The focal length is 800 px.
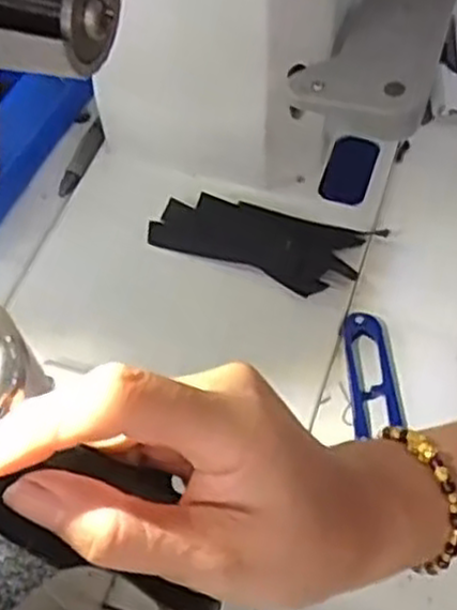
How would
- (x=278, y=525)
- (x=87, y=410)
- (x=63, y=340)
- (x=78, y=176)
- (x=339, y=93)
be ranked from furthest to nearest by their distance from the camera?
(x=78, y=176)
(x=63, y=340)
(x=339, y=93)
(x=278, y=525)
(x=87, y=410)

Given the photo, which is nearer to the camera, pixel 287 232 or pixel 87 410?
pixel 87 410

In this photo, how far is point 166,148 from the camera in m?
0.472

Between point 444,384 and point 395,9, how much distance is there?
0.649 ft

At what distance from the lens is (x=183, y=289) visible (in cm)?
44.0

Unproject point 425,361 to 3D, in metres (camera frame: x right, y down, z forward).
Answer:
(0.101, 0.029, 0.407)

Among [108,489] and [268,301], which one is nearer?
[108,489]

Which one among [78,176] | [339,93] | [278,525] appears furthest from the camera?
[78,176]

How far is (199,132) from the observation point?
0.456 meters

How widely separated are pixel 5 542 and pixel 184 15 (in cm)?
27.3

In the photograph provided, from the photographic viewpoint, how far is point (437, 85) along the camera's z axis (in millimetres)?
482

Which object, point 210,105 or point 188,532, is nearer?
point 188,532

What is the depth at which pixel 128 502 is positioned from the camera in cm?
22.1

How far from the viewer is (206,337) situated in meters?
0.429

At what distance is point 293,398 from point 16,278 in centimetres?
17.4

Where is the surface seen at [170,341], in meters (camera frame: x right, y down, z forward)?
(-0.031, 0.019, 0.430)

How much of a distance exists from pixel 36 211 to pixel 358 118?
0.205m

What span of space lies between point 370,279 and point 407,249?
2.9 cm

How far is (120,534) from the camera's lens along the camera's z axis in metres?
0.212

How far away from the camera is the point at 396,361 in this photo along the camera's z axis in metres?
0.411

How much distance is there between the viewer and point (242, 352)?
425mm

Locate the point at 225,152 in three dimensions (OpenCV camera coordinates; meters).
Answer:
(-0.002, -0.089, 0.462)

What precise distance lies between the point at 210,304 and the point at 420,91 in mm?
157
